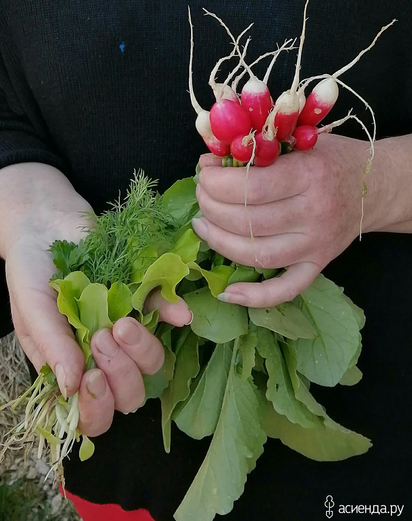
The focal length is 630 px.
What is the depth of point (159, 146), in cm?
53.3
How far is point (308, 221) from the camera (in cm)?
43.0
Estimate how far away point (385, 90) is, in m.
0.507
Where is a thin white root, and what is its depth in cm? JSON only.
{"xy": [246, 185], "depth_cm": 38.9}
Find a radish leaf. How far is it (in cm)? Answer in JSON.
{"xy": [179, 380], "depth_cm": 49.8}
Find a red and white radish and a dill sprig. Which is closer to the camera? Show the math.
Red and white radish: at (202, 113), depth ≈ 41.2 cm
Dill sprig: at (125, 233), depth ≈ 46.7 cm
Comparison: 41.2 < 46.7
Closer: red and white radish
